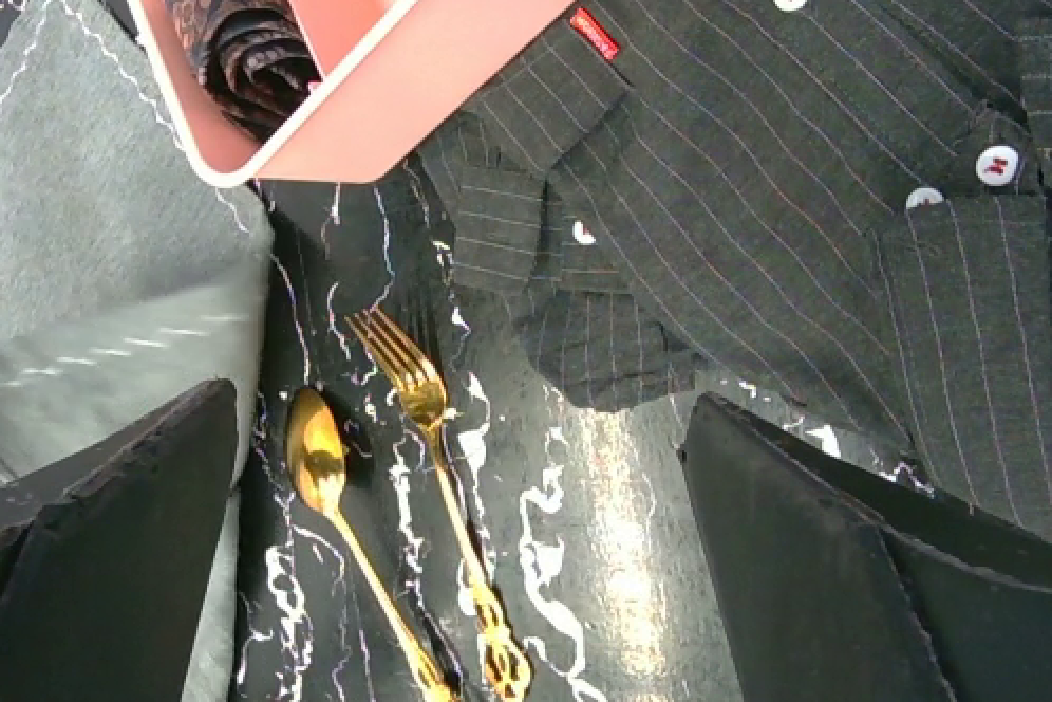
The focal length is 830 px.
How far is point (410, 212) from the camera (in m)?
0.41
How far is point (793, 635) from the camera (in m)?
0.10
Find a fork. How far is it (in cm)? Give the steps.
Pixel: (417, 381)
Opposite edges: (378, 309), (527, 689)
Span in the image = sqrt((527 - 378)**2 + (689 - 309)**2) = 408 px
Physical span ~ 19.7 cm
Distance = focal length * physical span / span in the image = 830 * 19.7 / 408 = 40.1 cm
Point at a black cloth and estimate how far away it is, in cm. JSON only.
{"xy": [740, 161], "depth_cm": 28.6}
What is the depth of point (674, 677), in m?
0.36
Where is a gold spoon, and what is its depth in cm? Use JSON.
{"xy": [317, 472], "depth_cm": 43.3}
